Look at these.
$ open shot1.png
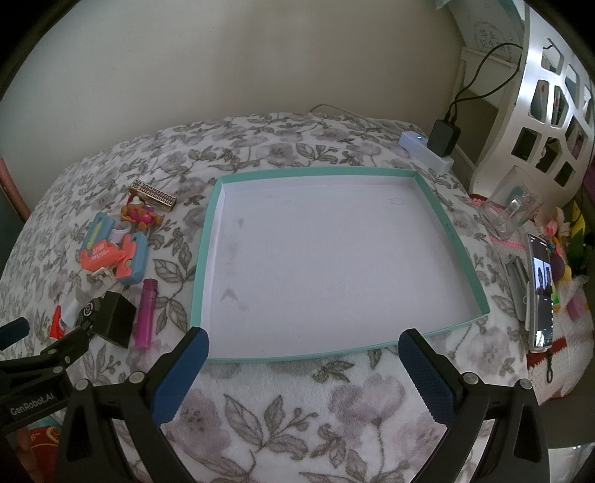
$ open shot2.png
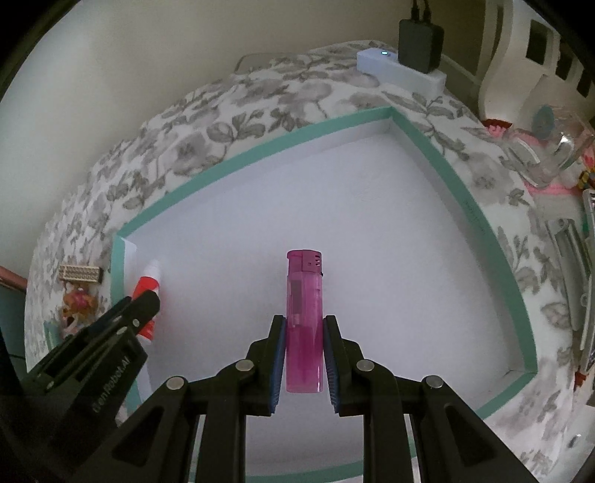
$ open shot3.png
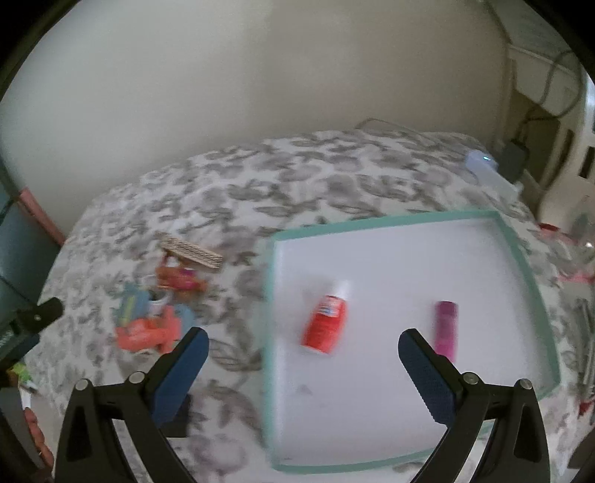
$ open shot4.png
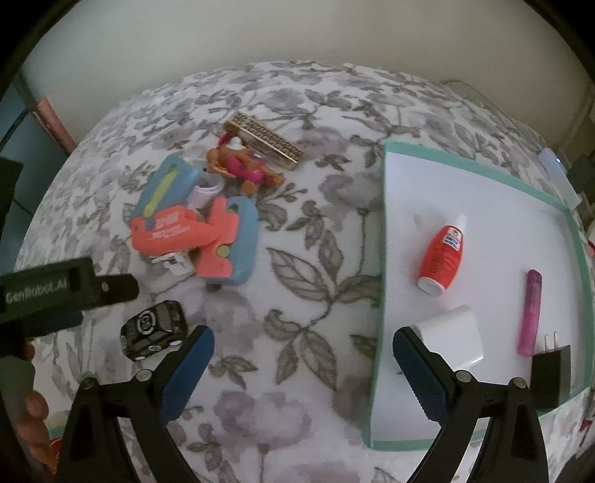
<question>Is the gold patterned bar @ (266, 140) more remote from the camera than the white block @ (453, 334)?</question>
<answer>yes</answer>
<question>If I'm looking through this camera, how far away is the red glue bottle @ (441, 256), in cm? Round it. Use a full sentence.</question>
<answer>The distance between the lens and the red glue bottle @ (441, 256) is 14 cm.</answer>
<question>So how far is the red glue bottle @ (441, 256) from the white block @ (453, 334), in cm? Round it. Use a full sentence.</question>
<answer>In the real scene, the red glue bottle @ (441, 256) and the white block @ (453, 334) are separated by 6 cm, point to point.</answer>
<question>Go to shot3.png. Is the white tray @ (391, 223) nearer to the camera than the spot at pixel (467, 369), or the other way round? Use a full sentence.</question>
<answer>Of the white tray @ (391, 223) and the spot at pixel (467, 369), the one nearer the lens is the spot at pixel (467, 369).</answer>
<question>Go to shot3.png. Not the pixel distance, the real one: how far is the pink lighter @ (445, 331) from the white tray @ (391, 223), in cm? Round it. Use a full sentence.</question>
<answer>A straight line from the pink lighter @ (445, 331) to the white tray @ (391, 223) would be 13 cm long.</answer>
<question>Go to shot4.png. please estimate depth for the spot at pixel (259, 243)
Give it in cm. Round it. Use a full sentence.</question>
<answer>The spot at pixel (259, 243) lies at roughly 18 cm from the camera.</answer>
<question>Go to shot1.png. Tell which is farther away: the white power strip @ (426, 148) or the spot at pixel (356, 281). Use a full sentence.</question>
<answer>Between the white power strip @ (426, 148) and the spot at pixel (356, 281), the object deeper in the scene is the white power strip @ (426, 148).</answer>
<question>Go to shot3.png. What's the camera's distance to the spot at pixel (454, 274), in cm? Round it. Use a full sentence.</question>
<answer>The spot at pixel (454, 274) is at a depth of 20 cm.</answer>
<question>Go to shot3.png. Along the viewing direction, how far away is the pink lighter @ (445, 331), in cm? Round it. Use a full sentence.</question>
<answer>The pink lighter @ (445, 331) has a depth from the camera of 16 cm.</answer>
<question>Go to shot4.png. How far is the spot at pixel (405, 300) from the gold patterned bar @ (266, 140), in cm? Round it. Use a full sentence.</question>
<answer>The estimated distance from the gold patterned bar @ (266, 140) to the spot at pixel (405, 300) is 18 cm.</answer>
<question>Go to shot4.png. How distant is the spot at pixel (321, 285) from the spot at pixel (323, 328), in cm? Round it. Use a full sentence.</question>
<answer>The distance separating the spot at pixel (323, 328) and the spot at pixel (321, 285) is roughly 3 cm.</answer>
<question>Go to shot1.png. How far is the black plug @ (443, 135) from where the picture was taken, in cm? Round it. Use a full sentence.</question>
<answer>Looking through the camera, the black plug @ (443, 135) is about 31 cm away.</answer>
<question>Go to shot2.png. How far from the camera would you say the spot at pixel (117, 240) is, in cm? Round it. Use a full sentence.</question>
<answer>The camera sees the spot at pixel (117, 240) at a depth of 18 cm.</answer>
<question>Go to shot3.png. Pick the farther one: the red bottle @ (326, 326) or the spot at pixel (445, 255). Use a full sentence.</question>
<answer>Looking at the red bottle @ (326, 326) and the spot at pixel (445, 255), the one further back is the spot at pixel (445, 255).</answer>
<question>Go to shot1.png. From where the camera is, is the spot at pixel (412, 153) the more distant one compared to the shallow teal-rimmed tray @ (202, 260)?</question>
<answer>yes</answer>
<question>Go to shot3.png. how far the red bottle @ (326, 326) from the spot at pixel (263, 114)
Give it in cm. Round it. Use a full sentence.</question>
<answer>As the crow flies, the red bottle @ (326, 326) to the spot at pixel (263, 114) is 46 cm.</answer>
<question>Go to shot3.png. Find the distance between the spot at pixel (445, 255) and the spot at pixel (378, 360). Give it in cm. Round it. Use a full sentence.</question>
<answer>Measured in 3D, the distance from the spot at pixel (445, 255) to the spot at pixel (378, 360) is 14 cm.</answer>
